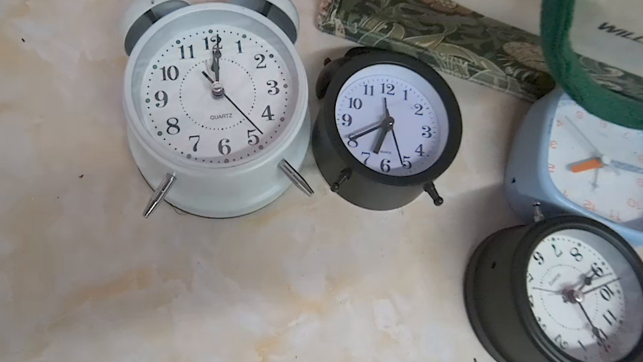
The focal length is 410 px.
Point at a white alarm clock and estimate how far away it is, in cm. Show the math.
Pixel: (216, 84)
Edge pixels: (124, 92), (306, 84)
Size in the image = √((306 - 124)² + (92 - 84)²) = 182 px
Physical size ≈ 10.0 cm
Depth = focal length × physical size / size in the image = 410 × 10.0 / 182 = 22.5 cm
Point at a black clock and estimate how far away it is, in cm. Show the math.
Pixel: (389, 118)
Edge pixels: (380, 209), (393, 53)
Size in the image = √((393 - 380)² + (209 - 53)²) = 157 px
Physical size ≈ 9.3 cm
Depth = focal length × physical size / size in the image = 410 × 9.3 / 157 = 24.3 cm
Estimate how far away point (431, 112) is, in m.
0.258
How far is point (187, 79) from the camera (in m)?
0.233
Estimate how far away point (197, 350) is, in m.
0.234
